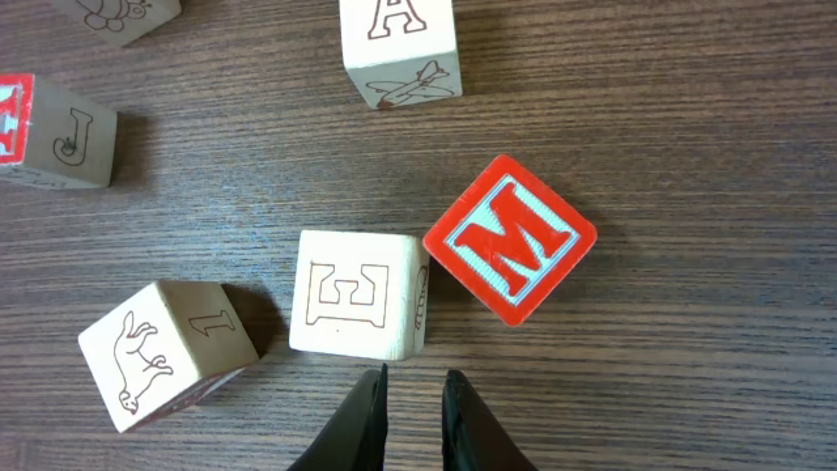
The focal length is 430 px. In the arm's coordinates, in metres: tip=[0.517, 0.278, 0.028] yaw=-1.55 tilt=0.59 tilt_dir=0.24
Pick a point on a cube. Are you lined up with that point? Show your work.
Cube: pixel (166, 347)
Going straight down, the gripper lands at: (431, 365)
Offset right in the picture ≈ -0.067 m
Offset up in the picture ≈ 0.006 m
Picture right, in the arm's axes = (cos(yaw), sin(yaw)) = (cos(-1.55), sin(-1.55)) = (0.021, -1.000)
Picture up, in the arm's axes = (-sin(yaw), cos(yaw)) = (1.000, 0.021)
Move = offset right * picture right + offset up * picture up = -0.067 * (0.021, -1.000) + 0.006 * (1.000, 0.021) = (0.005, 0.067) m
Target = tip + move = (0.517, 0.278) + (0.005, 0.067) = (0.522, 0.345) m
Distance to move = sqrt(0.005^2 + 0.067^2) = 0.067 m
Lined up (within 0.02 m)? 0.067 >= 0.02, so no
